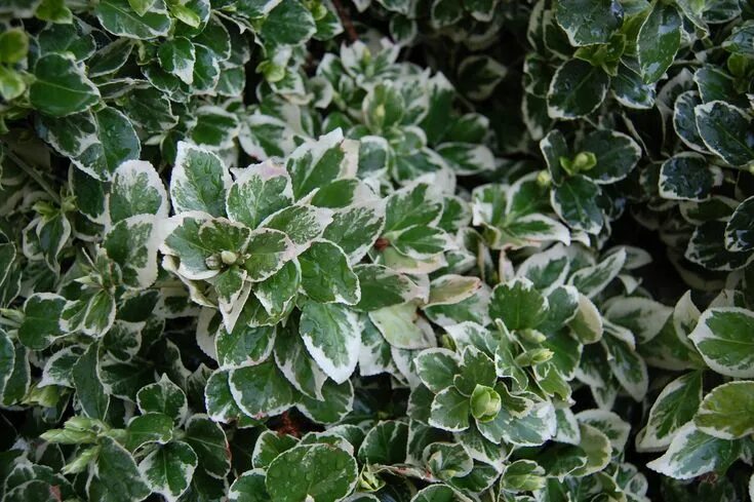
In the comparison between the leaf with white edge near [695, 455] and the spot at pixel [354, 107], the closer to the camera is the leaf with white edge near [695, 455].
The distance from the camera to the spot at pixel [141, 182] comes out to 48.6 centimeters.
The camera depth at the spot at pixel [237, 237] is 46.9 centimeters.
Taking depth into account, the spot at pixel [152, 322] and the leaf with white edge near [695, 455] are 25.8 centimeters apart.
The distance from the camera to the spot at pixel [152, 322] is 52.4 centimeters.
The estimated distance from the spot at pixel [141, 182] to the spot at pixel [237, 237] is 5.4 centimeters.
